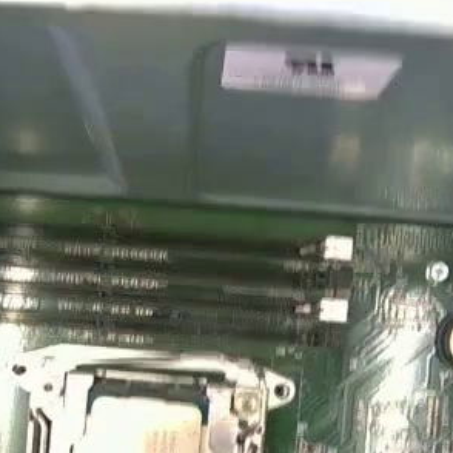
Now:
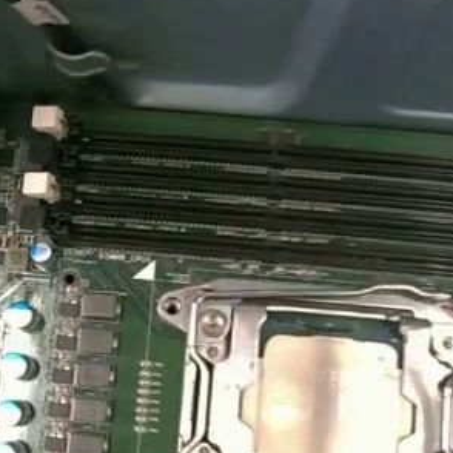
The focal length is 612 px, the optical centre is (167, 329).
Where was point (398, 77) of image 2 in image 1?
[195, 181]
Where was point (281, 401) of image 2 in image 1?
[105, 451]
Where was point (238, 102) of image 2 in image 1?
[75, 187]
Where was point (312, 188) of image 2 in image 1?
[138, 265]
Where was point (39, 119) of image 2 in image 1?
out of view
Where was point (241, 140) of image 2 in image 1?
[78, 222]
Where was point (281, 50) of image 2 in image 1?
[88, 163]
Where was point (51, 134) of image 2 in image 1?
out of view
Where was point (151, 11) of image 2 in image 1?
out of view
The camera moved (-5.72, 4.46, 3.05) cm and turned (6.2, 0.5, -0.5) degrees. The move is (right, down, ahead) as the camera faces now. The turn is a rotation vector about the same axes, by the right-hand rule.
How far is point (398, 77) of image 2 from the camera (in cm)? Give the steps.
Match in image 1: (195, 181)
Lens distortion: small
Corrected for the turn = (195, 181) rotated by (-6.2, -0.5, 0.5) degrees = (190, 250)
Parallax in x = 190 - 398 = -208 px
Pixels from centre = 190 - 167 = 23 px
Depth = (focal length * move right - pixels from centre * move ahead) / parallax = (612 * (-5.72) - 23 * 3.05) / (-208) = (-3500.64 - 70.15) / (-208) = -3570.79 / (-208) = 17.2 cm
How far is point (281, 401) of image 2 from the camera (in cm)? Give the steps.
Match in image 1: (105, 451)
Lens distortion: small
Corrected for the turn = (105, 451) rotated by (-6.2, -0.5, 0.5) degrees = (96, 521)
Parallax in x = 96 - 281 = -185 px
Pixels from centre = 96 - 167 = -71 px
Depth = (focal length * move right - pixels from centre * move ahead) / parallax = (612 * (-5.72) - (-71) * 3.05) / (-185) = (-3500.64 - (-216.55)) / (-185) = -3284.09 / (-185) = 17.8 cm
